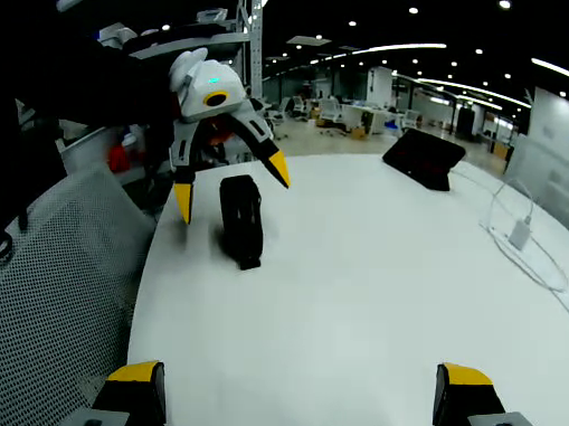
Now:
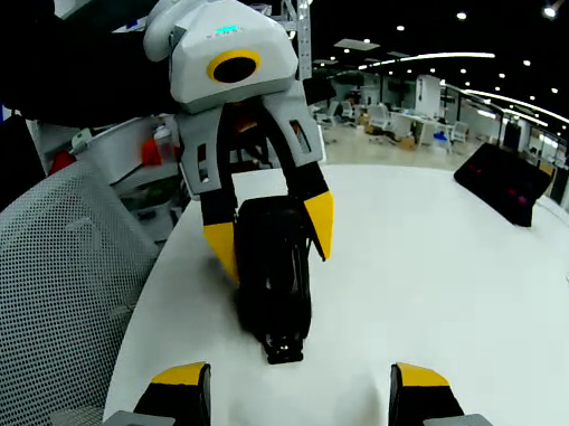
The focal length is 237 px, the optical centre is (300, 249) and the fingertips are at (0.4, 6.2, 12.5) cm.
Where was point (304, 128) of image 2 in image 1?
[259, 124]
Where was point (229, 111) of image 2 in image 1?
[205, 121]
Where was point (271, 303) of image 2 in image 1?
[240, 231]
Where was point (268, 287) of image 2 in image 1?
[239, 217]
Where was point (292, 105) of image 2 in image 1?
[248, 113]
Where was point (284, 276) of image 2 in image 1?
[250, 212]
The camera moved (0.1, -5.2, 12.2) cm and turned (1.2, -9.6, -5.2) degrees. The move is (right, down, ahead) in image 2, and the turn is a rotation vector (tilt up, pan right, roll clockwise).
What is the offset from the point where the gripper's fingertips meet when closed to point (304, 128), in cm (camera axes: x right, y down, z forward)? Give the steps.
In image 1: (259, 124)
Lens distortion: too large to triangulate
Estimated depth ~ 14.4 cm
Right of the camera ~ 0.3 cm
Down from the camera ~ -8.2 cm
Offset = (right, down, depth) - fingertips = (0.3, -8.2, 14.4) - (0.4, 6.2, 12.5) = (-0.1, -14.4, 1.9) cm
Between the fingers? no
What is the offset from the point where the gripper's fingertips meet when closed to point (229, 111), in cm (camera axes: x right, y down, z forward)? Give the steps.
In image 1: (205, 121)
Lens distortion: too large to triangulate
Estimated depth ~ 14.2 cm
Right of the camera ~ -5.0 cm
Down from the camera ~ -9.8 cm
Offset = (right, down, depth) - fingertips = (-5.0, -9.8, 14.2) - (0.4, 6.2, 12.5) = (-5.4, -16.0, 1.7) cm
Between the fingers? no
